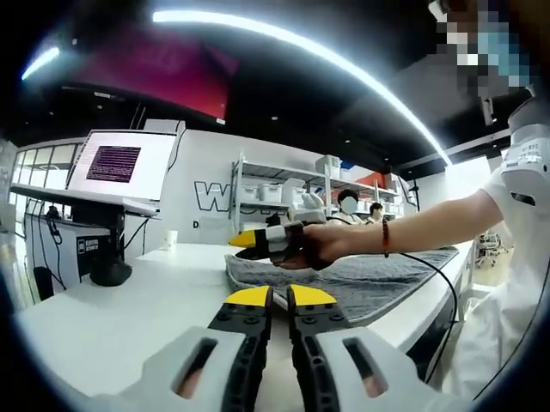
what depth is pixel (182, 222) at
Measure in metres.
2.53 m.

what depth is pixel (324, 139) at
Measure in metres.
3.52 m.

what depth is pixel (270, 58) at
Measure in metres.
1.81 m.

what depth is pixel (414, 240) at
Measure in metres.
0.24 m.

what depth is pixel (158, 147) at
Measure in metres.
0.42 m.

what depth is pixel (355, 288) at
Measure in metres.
0.23 m.

